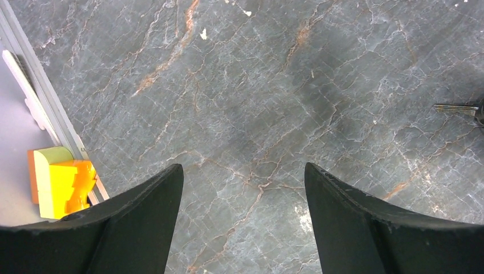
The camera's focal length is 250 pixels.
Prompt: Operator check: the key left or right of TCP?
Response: Right.

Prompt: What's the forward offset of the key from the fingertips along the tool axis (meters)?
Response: It's 0.072 m.

